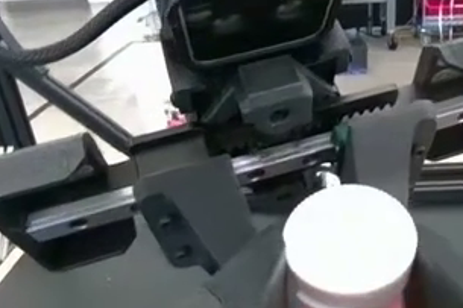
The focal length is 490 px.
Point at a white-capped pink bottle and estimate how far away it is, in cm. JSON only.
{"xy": [349, 229], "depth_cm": 9.4}
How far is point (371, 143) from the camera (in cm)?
15.0
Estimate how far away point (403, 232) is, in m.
0.092
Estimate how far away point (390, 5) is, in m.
4.282
